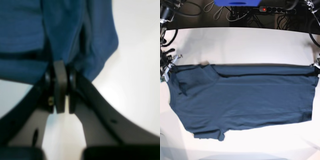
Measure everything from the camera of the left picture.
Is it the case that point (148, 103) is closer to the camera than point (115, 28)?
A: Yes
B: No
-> B
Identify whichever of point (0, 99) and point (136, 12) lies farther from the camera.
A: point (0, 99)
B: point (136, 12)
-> B
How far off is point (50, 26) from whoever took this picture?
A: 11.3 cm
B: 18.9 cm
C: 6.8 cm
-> A
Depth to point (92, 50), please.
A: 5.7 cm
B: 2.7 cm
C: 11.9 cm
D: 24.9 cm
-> C
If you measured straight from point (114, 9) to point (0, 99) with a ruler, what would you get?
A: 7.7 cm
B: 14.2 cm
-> B
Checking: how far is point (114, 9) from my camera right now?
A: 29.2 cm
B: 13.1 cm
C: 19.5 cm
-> B
